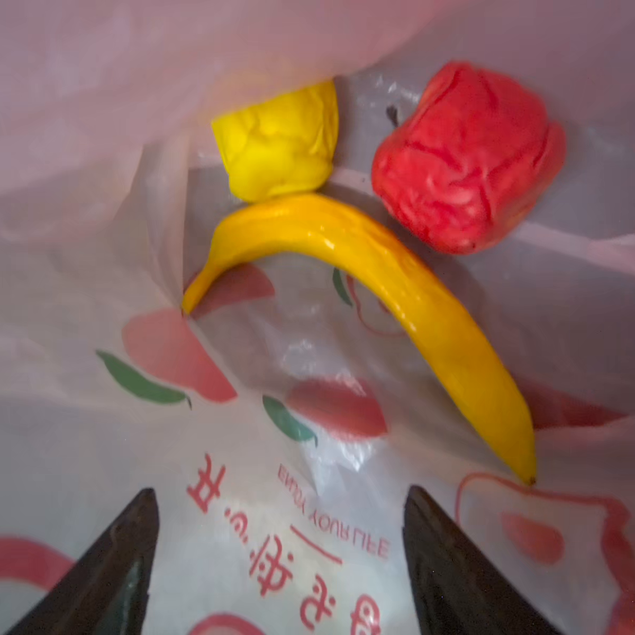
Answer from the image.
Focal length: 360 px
| width across the yellow ball located at (280, 143) | 6.0 cm |
| d(the yellow banana located at (379, 275), the red ball located at (466, 159)) | 5.6 cm |
| the yellow ball located at (280, 143) or the red ball located at (466, 159) in front | the red ball |
